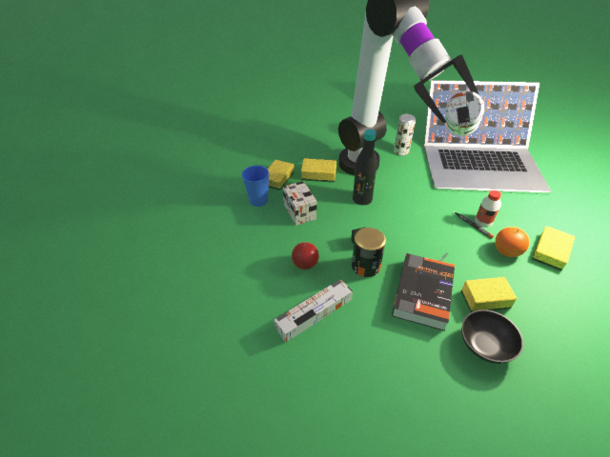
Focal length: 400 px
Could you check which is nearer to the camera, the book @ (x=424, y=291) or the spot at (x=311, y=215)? The book @ (x=424, y=291) is the nearer one.
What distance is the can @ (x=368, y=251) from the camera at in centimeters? Looks like 93.1 cm.
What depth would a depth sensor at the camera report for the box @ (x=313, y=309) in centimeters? 89.4 cm from the camera.
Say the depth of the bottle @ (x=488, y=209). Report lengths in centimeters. Roughly 108.1 cm.
